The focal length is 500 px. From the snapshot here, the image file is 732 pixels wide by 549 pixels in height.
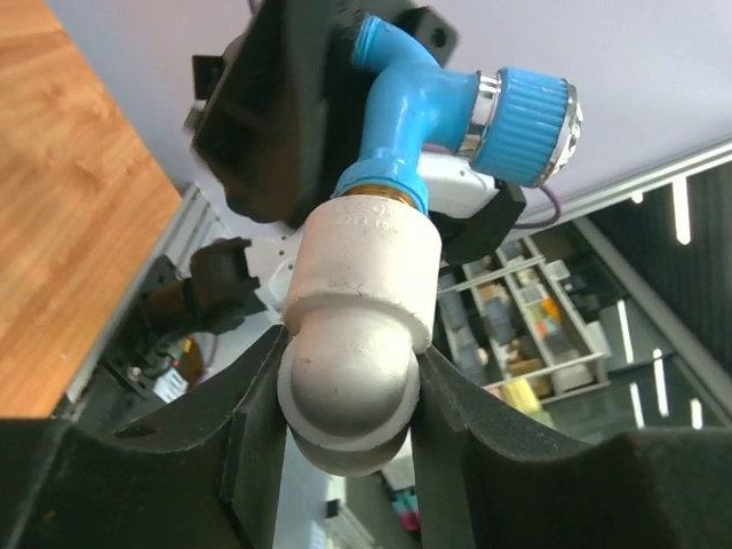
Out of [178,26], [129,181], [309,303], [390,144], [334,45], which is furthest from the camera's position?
[178,26]

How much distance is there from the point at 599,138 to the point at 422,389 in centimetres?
80.6

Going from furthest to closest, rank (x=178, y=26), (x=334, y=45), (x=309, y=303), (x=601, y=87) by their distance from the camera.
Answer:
(x=601, y=87)
(x=178, y=26)
(x=334, y=45)
(x=309, y=303)

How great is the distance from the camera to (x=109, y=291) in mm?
516

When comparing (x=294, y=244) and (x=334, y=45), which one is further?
(x=294, y=244)

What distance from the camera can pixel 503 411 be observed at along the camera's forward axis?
8.7cm

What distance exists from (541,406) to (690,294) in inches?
60.27

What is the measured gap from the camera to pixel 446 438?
8.0cm

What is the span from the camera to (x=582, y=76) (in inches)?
28.79

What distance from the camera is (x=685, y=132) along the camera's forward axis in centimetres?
78.5

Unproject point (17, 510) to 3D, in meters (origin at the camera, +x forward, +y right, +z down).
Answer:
(0.031, -0.023, 0.016)

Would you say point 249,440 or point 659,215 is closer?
point 249,440

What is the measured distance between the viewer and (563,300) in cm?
450.4

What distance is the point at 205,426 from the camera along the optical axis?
7.6 centimetres

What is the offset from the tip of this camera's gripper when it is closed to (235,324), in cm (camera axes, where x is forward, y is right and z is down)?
(37.6, -13.6, 3.3)

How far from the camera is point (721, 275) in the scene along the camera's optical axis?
3.633 meters

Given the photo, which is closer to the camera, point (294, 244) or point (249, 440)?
point (249, 440)

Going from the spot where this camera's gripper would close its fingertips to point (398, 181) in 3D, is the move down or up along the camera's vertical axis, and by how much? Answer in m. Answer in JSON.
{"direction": "up", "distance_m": 0.046}

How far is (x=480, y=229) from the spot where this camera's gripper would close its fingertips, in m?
0.346

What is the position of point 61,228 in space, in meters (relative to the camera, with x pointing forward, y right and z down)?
(0.481, -0.305, -0.046)

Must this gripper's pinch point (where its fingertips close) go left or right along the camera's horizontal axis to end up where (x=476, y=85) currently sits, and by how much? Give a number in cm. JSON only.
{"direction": "right", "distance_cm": 4.2}

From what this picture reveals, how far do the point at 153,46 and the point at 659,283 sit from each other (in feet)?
16.036

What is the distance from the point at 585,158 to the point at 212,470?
2.817 feet

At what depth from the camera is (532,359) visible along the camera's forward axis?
434.1cm

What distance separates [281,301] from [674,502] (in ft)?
1.612

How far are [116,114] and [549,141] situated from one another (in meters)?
0.654

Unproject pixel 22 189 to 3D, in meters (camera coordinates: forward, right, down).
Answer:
(0.452, -0.325, -0.080)
